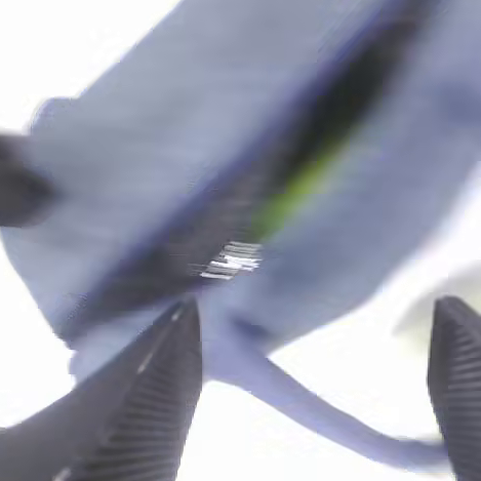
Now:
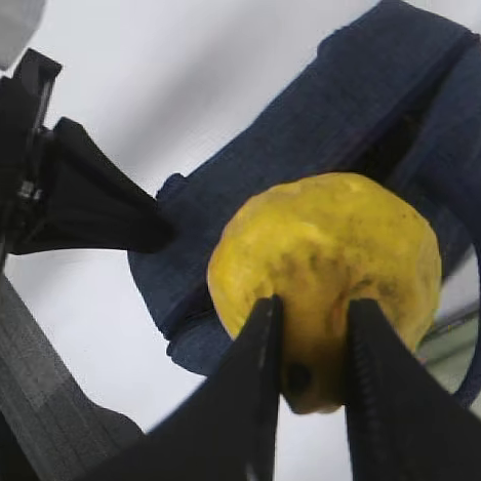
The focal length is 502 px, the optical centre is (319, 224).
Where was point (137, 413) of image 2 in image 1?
hidden
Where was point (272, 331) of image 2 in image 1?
on the gripper
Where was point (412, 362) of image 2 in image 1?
on the gripper
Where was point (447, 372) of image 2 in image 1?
out of view
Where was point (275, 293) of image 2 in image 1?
moved
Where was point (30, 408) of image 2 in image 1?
out of view
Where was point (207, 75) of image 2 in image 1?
out of view
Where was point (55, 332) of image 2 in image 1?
out of view
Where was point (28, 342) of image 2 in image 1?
out of view
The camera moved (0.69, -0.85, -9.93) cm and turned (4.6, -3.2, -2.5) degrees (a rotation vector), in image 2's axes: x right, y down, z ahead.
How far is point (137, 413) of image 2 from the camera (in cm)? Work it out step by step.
Same point in image 1: hidden, so can't triangulate
Depth by eye ≈ 46.0 cm
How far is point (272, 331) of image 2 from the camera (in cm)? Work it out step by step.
Same point in image 1: it moves with the camera, so can't triangulate
Depth by eye ≈ 9.9 cm
